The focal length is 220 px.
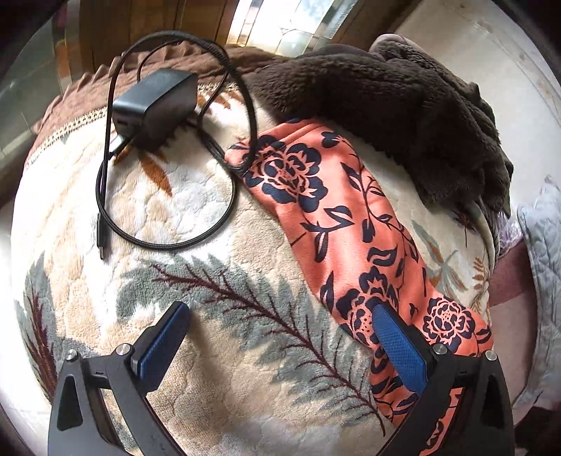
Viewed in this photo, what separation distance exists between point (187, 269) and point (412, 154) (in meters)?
0.28

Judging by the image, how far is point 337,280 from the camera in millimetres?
134

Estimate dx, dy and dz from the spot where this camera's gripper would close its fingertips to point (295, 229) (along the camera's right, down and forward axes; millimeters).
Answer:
(11, -42, 7)

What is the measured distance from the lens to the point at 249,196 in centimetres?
14.6

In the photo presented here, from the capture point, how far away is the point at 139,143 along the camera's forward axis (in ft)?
0.39

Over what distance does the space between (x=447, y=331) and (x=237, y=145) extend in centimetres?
25.6

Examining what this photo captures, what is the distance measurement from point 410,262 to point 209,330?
17.7cm

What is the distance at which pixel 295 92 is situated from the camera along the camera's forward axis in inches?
6.05

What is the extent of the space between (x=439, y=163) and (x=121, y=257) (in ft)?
1.18

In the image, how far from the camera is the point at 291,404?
0.11 metres

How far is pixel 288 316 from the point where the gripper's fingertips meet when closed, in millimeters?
15

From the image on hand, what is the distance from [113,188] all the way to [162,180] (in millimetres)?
37

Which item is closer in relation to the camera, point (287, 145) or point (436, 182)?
point (287, 145)

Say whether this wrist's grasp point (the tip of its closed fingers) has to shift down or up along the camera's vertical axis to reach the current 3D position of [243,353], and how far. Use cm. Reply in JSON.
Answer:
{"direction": "down", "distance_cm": 3.2}

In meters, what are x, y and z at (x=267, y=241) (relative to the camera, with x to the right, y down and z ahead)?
(-0.008, 0.000, 0.142)

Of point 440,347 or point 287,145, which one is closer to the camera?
point 440,347

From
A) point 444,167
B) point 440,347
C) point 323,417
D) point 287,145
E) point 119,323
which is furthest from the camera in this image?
point 444,167

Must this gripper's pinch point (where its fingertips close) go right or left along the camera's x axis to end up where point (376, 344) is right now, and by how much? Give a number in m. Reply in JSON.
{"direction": "right", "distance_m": 0.066}

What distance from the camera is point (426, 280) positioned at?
18.9 cm

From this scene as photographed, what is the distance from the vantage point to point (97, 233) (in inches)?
3.81

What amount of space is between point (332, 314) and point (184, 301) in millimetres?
98

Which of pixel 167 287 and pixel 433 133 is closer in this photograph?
pixel 167 287

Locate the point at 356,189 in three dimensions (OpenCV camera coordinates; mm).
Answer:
(65, -44, 170)

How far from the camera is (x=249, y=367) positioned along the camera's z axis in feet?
0.37

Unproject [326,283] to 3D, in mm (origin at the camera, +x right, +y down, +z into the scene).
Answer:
(31, 28, 138)

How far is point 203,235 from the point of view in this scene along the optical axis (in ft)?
0.41

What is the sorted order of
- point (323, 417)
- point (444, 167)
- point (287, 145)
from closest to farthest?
point (323, 417)
point (287, 145)
point (444, 167)
